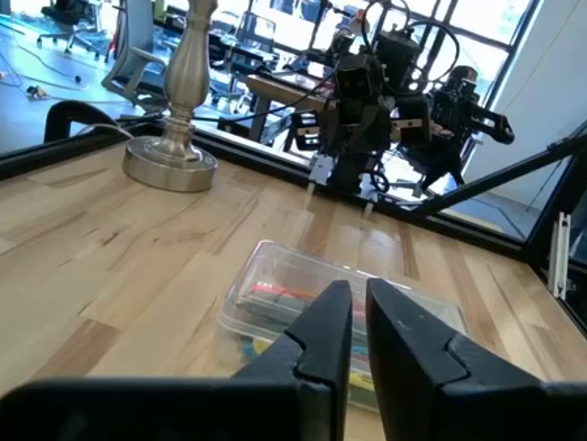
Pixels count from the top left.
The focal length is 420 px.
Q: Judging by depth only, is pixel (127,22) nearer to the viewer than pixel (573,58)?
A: yes
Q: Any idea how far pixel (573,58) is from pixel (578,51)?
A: roughly 0.07 m
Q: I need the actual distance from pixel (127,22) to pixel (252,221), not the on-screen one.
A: roughly 2.82 m
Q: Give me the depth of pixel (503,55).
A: roughly 4.00 m
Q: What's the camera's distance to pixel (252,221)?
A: roughly 0.56 m
